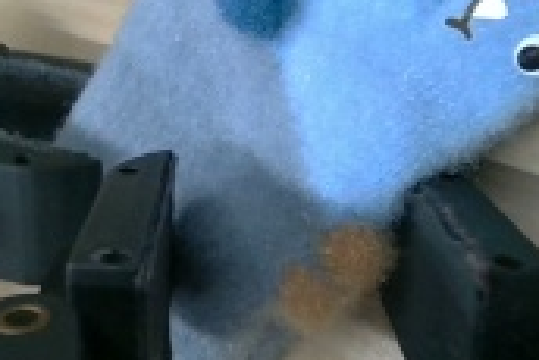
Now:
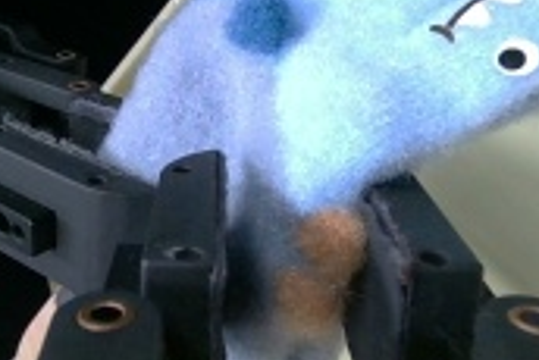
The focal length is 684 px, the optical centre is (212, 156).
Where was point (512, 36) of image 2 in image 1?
moved
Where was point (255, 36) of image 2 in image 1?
moved
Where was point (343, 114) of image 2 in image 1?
moved
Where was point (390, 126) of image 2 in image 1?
moved
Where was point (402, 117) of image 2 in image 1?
moved
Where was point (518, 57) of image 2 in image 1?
moved
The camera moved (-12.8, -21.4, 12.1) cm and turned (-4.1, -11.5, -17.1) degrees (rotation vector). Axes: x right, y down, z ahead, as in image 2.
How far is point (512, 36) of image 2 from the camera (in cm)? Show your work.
Same point in image 1: it moved, so can't triangulate
Estimated depth ≈ 8.2 cm
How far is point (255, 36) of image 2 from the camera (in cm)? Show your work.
Same point in image 1: it moved, so can't triangulate
Estimated depth ≈ 10.7 cm
